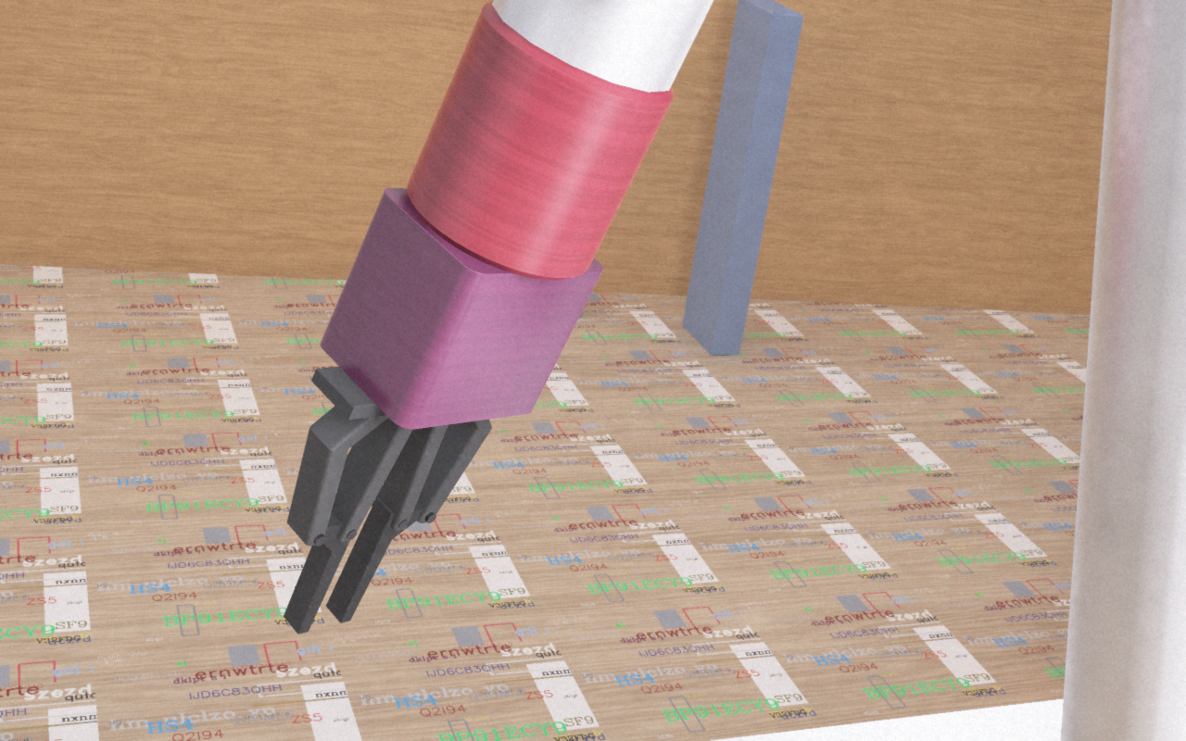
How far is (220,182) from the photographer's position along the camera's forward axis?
361.6cm

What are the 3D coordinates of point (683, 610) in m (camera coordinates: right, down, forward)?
(0.157, 0.418, 2.599)

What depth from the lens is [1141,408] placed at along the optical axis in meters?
0.40

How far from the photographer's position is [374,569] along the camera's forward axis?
0.59 metres

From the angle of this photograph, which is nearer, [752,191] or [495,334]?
[495,334]

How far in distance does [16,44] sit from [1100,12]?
8.859ft

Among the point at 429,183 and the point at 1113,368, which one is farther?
the point at 429,183

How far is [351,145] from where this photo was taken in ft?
11.97

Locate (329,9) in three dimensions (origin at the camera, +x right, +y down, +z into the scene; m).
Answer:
(-0.617, -0.844, 3.498)

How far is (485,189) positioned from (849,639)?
2227 mm

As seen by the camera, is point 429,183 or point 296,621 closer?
point 429,183

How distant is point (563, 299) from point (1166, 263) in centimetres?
20.9

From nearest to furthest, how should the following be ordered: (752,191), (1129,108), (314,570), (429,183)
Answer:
1. (1129,108)
2. (429,183)
3. (314,570)
4. (752,191)

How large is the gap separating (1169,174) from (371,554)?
0.33 meters

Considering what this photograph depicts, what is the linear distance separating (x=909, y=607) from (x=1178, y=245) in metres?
2.41

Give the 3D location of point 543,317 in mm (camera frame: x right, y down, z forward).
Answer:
(-17, -19, 520)

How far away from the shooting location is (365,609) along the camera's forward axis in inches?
97.41

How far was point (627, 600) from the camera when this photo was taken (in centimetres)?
260.5

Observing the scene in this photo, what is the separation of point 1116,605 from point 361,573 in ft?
0.95

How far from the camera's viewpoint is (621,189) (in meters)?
0.49

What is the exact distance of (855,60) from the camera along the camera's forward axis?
3.84 meters

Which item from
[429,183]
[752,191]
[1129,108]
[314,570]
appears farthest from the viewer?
[752,191]

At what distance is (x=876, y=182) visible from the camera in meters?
4.00
